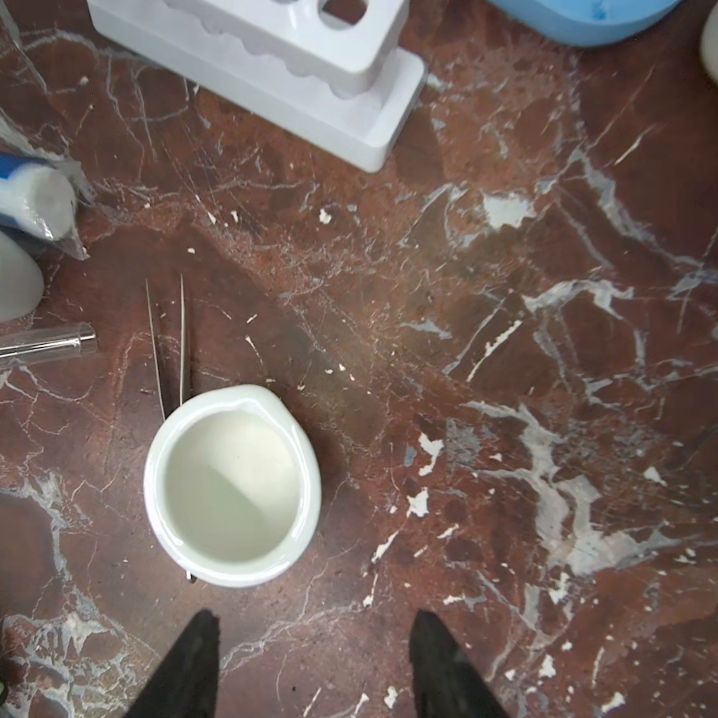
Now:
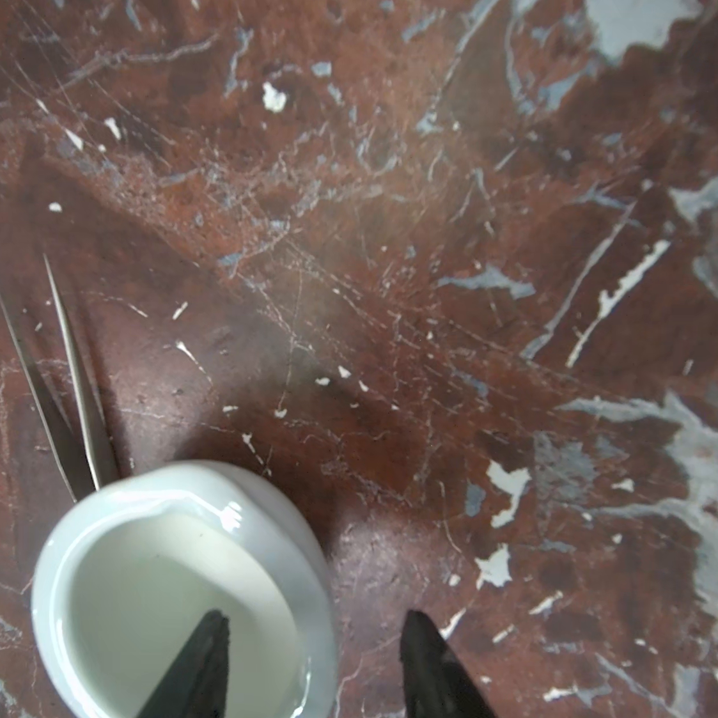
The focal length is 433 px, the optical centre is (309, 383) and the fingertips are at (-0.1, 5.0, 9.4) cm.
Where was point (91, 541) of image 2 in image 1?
[191, 423]
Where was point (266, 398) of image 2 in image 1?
[293, 377]
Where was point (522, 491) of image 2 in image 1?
[438, 454]
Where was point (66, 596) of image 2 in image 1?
[167, 458]
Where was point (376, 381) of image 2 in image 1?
[360, 375]
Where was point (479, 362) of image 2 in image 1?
[419, 372]
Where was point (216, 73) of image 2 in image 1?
[296, 199]
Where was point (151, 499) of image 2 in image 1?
[233, 400]
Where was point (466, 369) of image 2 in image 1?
[411, 375]
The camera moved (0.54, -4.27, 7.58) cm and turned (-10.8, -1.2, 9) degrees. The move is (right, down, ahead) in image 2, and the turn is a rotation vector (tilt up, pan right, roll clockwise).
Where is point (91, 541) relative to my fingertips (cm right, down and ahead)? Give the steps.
Same point in image 1: (191, 423)
Lens distortion: small
Without the rotation = (191, 423) rotated by (10.8, 1.2, -9) degrees = (202, 359)
Disparity in y = 359 - 541 = -182 px
Pixels from centre = 359 - 383 = -24 px
Depth = (focal length × move down - pixels from centre × move ahead) / disparity = (433 × (-4.27) - (-24) × 7.58) / (-182) = (-1848.91 - (-181.92)) / (-182) = -1666.99 / (-182) = 9.2 cm
Right of the camera ≈ -4.6 cm
Down from the camera ≈ 3.1 cm
Offset = (right, down, depth) - fingertips = (-4.6, 3.1, 9.2) - (-0.1, 5.0, 9.4) = (-4.5, -1.9, -0.2) cm
Between the fingers? no
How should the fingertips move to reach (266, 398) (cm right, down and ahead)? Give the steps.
Same point in image 1: (293, 377)
Lens distortion: small
Without the rotation = (293, 377) rotated by (10.8, 1.2, -9) degrees = (295, 296)
Disparity in y = 296 - 398 = -102 px
Pixels from centre = 296 - 383 = -87 px
Depth = (focal length × move down - pixels from centre × move ahead) / disparity = (433 × (-4.27) - (-87) × 7.58) / (-102) = (-1848.91 - (-659.46)) / (-102) = -1189.45 / (-102) = 11.7 cm
Right of the camera = (x - centre x) × depth / focal length = (266 - 309) × 11.7 / 433 = -1.2 cm
Down from the camera = (y - centre y) × depth / focal length = (398 - 383) × 11.7 / 433 = 0.4 cm
Offset = (right, down, depth) - fingertips = (-1.2, 0.4, 11.7) - (-0.1, 5.0, 9.4) = (-1.1, -4.6, 2.3) cm
Between the fingers? no
